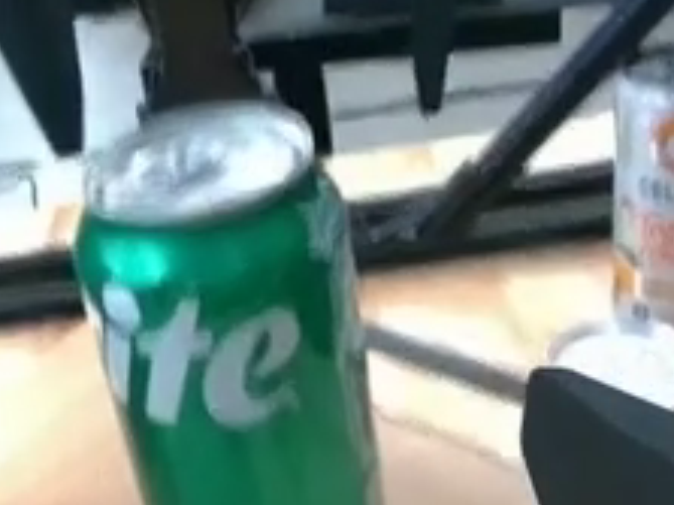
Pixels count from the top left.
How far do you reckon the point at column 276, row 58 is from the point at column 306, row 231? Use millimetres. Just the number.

731

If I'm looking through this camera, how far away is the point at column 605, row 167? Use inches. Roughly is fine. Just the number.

28

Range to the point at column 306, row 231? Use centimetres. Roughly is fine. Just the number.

22

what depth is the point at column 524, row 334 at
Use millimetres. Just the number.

600

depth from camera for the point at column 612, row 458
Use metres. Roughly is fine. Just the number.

0.10

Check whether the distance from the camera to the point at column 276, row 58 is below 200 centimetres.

yes

